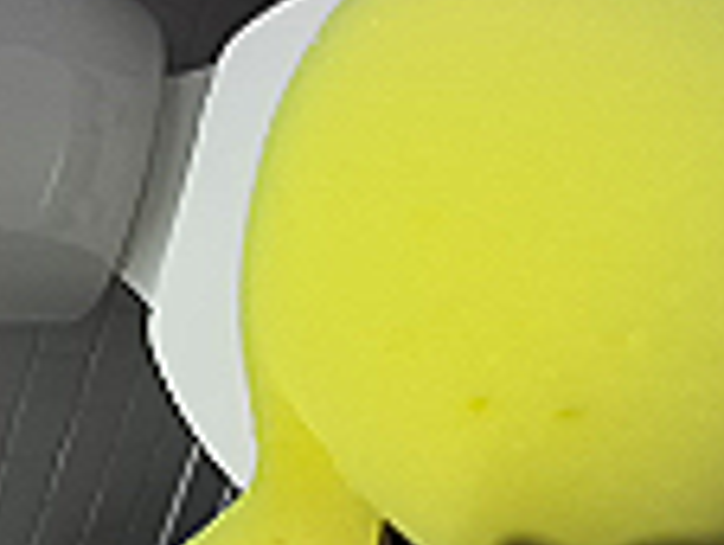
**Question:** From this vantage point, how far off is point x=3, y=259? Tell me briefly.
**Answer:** 50.3 centimetres, roughly.

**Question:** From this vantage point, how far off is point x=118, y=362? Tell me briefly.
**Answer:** 83.0 centimetres, roughly.

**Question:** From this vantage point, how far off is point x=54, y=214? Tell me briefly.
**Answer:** 51.5 centimetres, roughly.

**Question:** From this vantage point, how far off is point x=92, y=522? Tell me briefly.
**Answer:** 90.6 centimetres, roughly.

